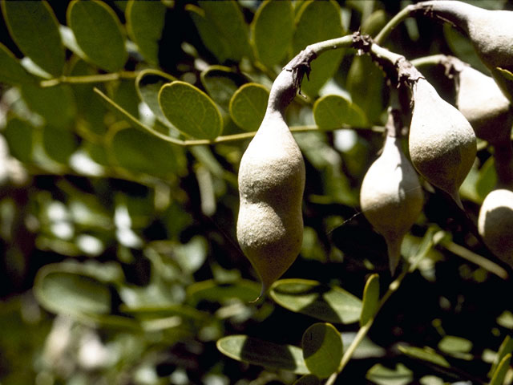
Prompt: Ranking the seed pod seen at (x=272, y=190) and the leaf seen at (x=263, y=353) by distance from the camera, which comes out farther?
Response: the leaf

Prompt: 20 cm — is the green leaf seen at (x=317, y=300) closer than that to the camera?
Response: no

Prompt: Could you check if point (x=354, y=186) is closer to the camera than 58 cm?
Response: yes

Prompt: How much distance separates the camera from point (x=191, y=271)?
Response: 34.7 cm

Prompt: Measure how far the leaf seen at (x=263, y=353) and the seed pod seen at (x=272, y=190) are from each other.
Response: 6.0 cm

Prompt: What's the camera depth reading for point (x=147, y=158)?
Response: 34.1 cm

